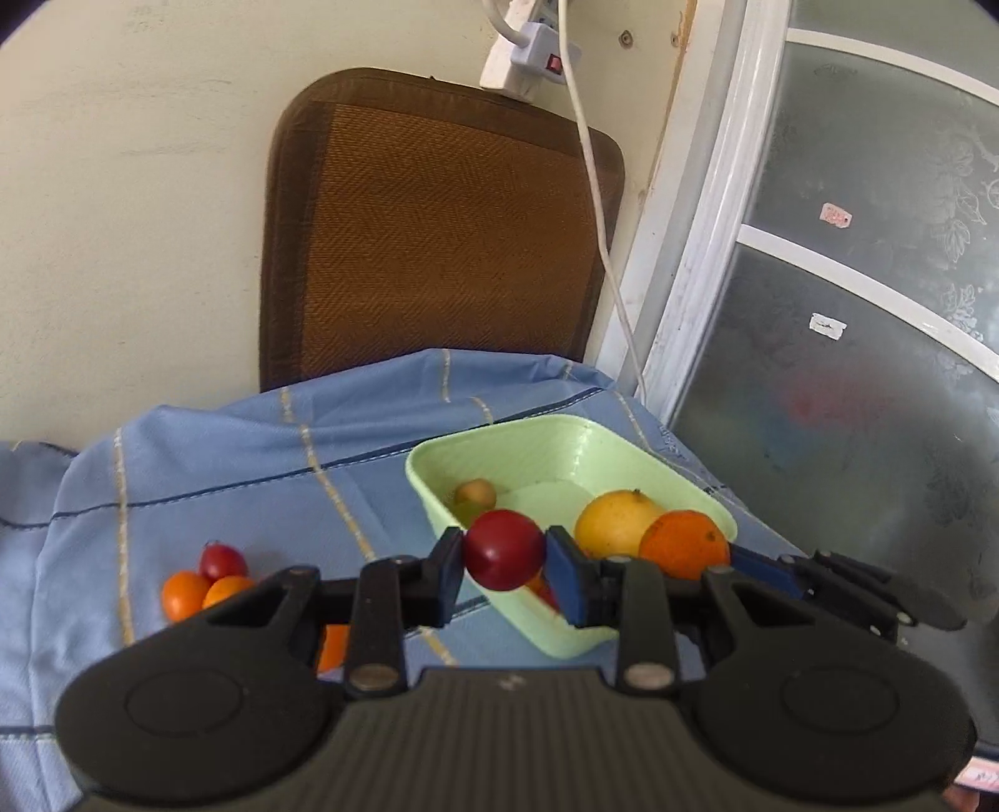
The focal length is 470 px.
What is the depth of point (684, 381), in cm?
53.4
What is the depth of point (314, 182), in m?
0.28
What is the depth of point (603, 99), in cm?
39.8
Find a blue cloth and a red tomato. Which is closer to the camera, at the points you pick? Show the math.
Blue cloth: pixel (293, 475), depth ≈ 31.4 cm
Red tomato: pixel (504, 545), depth ≈ 13.9 cm
Depths: 13.9 < 31.4
Answer: red tomato
